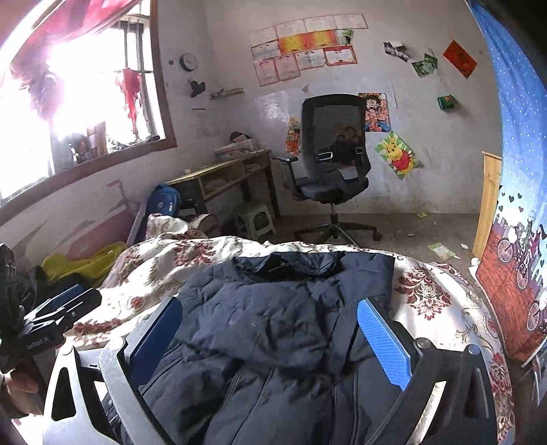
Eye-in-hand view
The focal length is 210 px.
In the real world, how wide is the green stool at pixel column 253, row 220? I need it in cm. Close to 31.4cm.
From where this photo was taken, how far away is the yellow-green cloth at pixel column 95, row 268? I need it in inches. Roughly 27.1in.
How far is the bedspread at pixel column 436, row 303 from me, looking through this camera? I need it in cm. Approximately 30.4cm.
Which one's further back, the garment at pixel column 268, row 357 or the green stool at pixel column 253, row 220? The farther one is the green stool.
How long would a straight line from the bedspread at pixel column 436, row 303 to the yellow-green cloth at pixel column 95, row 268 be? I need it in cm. I get 116.7cm.
